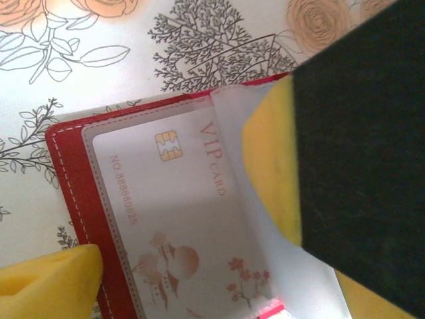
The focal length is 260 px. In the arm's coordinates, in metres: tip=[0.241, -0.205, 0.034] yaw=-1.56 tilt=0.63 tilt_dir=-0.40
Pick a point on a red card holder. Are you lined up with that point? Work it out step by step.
Red card holder: pixel (66, 179)
Spot straight below the gripper: (210, 247)
Offset right in the image ≈ -0.056 m
Offset up in the image ≈ 0.028 m
Image right, in the arm's axes = (cos(yaw), sin(yaw)) = (cos(-1.56), sin(-1.56)) = (0.011, -1.000)
Image up, in the arm's axes = (-sin(yaw), cos(yaw)) = (1.000, 0.011)
Move = offset right × image right + offset up × image up = -0.056 × (0.011, -1.000) + 0.028 × (1.000, 0.011) = (0.027, 0.056) m
New position = tip + move = (0.241, -0.205) + (0.027, 0.056) = (0.268, -0.149) m
Distance to move = √(0.027² + 0.056²) = 0.062 m
Lined up (within 0.02 m)? 0.062 ≥ 0.02, so no
